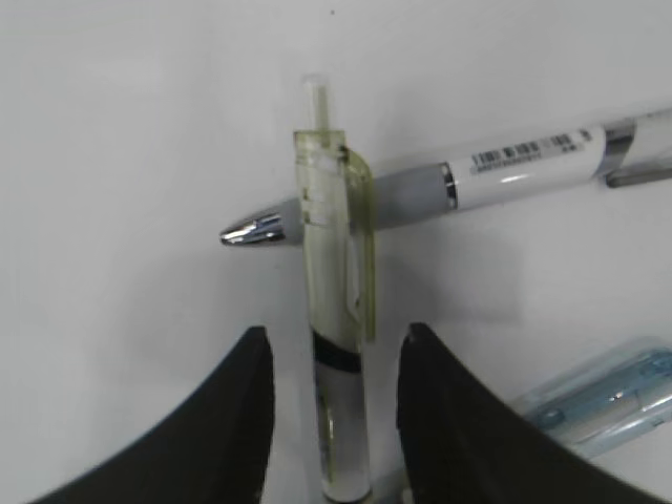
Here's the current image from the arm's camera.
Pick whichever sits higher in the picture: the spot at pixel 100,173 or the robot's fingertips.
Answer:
the spot at pixel 100,173
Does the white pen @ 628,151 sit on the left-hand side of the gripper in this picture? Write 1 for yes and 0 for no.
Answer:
0
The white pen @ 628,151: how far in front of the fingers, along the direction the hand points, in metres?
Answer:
0.007 m
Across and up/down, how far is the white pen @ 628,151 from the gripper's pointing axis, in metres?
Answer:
0.064 m to the right; 0.043 m up
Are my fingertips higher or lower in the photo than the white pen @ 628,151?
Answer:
lower
